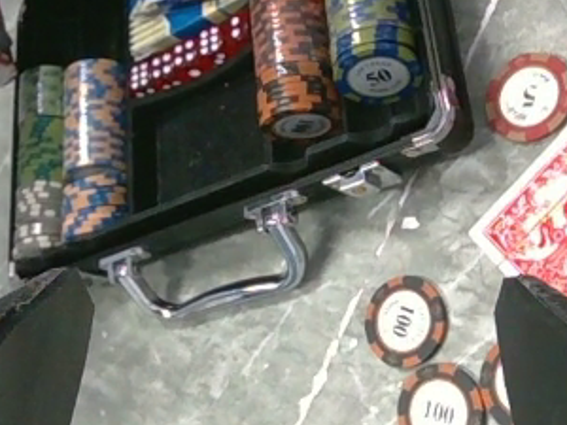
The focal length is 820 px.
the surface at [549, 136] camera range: 0.34 m
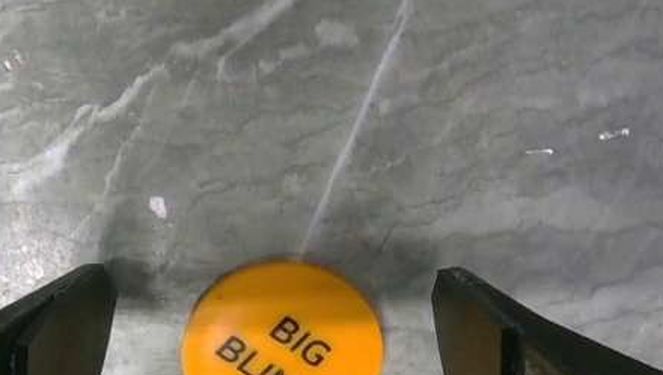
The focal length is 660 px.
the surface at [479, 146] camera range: 0.15 m
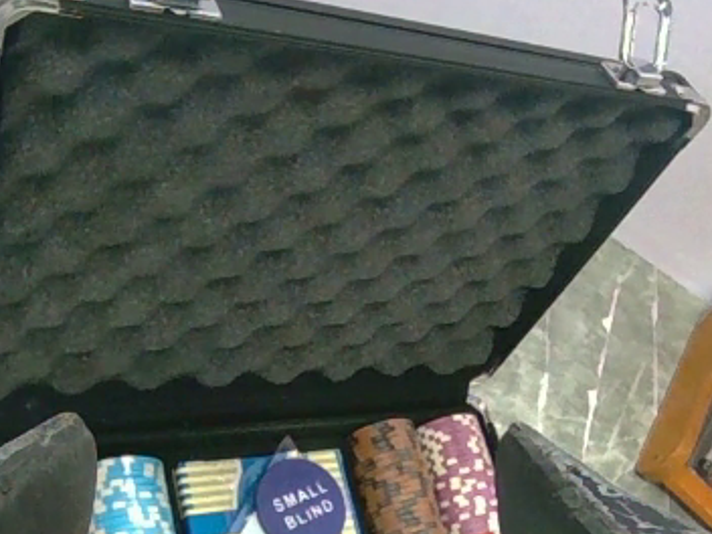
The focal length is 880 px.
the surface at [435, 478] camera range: 0.47 m
